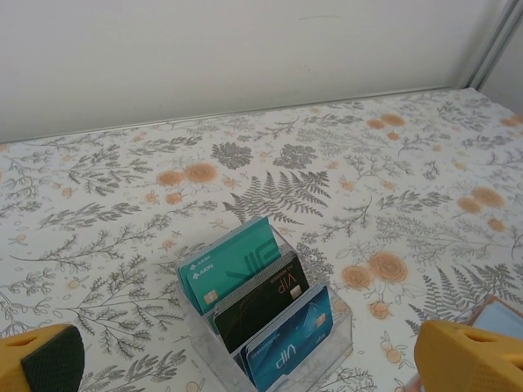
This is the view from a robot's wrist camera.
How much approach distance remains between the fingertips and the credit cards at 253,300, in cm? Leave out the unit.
14.0

